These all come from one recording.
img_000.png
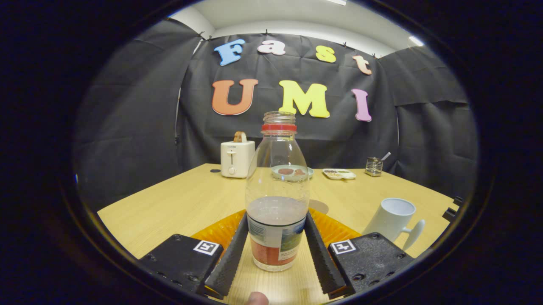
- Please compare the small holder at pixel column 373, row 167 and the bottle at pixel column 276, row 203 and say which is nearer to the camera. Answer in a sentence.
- The bottle is closest.
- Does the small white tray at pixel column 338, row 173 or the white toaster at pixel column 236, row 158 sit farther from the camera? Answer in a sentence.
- The more distant is the small white tray.
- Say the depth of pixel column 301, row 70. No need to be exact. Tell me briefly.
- Depth: 82 centimeters.
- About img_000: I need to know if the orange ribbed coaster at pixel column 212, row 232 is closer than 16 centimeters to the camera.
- Yes.
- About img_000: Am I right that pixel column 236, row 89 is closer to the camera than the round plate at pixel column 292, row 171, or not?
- No.
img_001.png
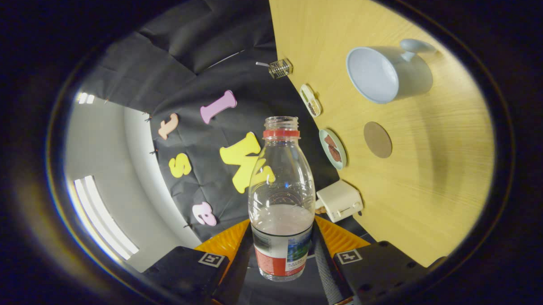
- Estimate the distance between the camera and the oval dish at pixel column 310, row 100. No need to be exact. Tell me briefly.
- 59 centimeters.
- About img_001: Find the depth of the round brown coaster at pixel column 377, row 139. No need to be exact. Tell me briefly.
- Around 30 centimeters.
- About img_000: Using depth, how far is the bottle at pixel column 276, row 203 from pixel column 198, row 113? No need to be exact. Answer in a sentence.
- It's about 92 centimeters.
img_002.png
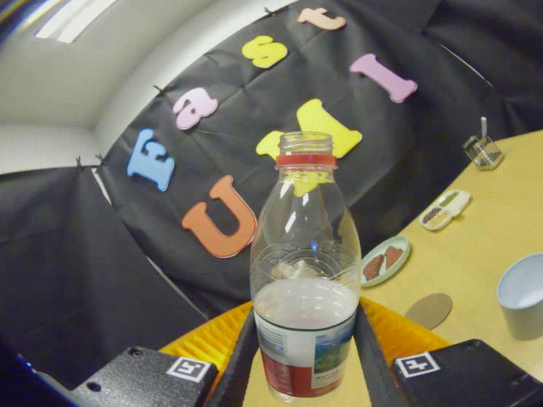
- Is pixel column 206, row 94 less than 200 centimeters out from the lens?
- Yes.
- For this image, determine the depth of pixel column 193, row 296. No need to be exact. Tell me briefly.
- Looks like 100 centimeters.
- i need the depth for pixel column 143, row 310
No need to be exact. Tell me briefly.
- Roughly 79 centimeters.
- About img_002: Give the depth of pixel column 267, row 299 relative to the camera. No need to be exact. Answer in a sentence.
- I'd say 10 centimeters.
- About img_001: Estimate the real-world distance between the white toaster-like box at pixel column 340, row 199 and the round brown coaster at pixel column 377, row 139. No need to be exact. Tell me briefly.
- Roughly 31 centimeters in a straight line.
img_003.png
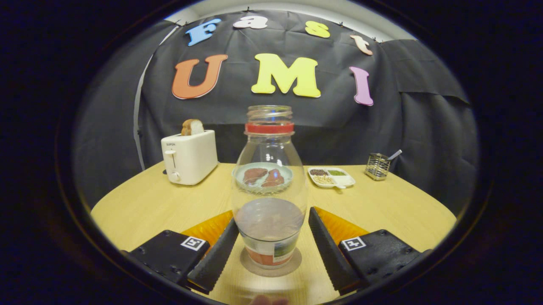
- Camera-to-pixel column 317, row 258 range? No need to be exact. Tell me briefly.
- 16 centimeters.
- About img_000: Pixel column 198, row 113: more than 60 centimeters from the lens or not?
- Yes.
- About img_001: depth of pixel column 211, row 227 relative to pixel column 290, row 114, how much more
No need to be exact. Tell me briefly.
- Something like 21 centimeters.
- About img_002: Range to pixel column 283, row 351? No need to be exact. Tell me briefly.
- 10 centimeters or so.
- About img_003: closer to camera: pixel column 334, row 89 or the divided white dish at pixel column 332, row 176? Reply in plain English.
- Should be the divided white dish at pixel column 332, row 176.
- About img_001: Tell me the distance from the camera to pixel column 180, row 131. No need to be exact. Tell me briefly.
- Estimated at 103 centimeters.
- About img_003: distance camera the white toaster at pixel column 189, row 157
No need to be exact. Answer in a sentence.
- It's about 33 centimeters away.
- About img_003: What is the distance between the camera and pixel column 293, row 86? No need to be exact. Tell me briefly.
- About 58 centimeters from the camera.
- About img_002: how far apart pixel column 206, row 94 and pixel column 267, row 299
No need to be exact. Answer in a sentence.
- The distance is about 122 centimeters.
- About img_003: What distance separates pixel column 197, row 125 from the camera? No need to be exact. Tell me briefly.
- Approximately 40 centimeters.
